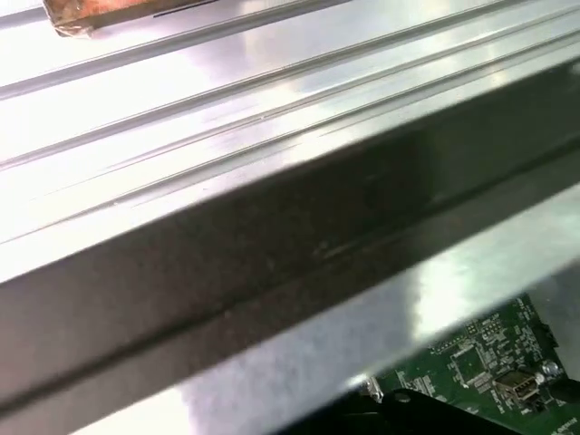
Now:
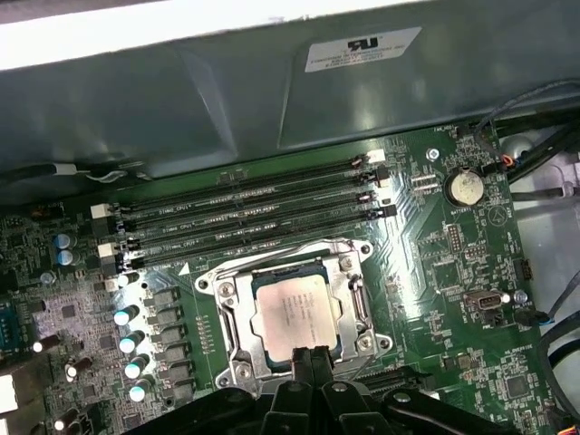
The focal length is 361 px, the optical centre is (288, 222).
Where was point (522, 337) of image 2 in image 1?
[563, 411]
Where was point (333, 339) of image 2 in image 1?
out of view
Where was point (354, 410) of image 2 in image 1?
on the gripper
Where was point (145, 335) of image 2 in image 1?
out of view
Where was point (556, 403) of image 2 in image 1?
out of view
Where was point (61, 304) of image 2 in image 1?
out of view
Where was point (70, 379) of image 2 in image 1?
out of view
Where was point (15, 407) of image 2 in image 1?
out of view
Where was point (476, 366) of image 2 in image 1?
out of view
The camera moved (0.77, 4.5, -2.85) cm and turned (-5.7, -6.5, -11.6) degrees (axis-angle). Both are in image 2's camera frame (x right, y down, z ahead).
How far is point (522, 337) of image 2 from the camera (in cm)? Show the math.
Same point in image 1: (563, 411)
Lens distortion: small
Corrected for the turn = (563, 411) rotated by (5.7, 6.5, 11.6) degrees = (572, 438)
Shift in y = 438 - 337 = 101 px
Pixels from centre = 438 - 222 = 216 px
Depth = (focal length × move down - pixels from centre × move ahead) / shift = (361 × 4.5 - 216 × (-2.85)) / 101 = (1624.5 - (-615.6)) / 101 = 2240.1 / 101 = 22.2 cm
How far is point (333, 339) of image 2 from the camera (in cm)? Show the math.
Same point in image 1: out of view, so can't triangulate
Depth ≈ 20.0 cm
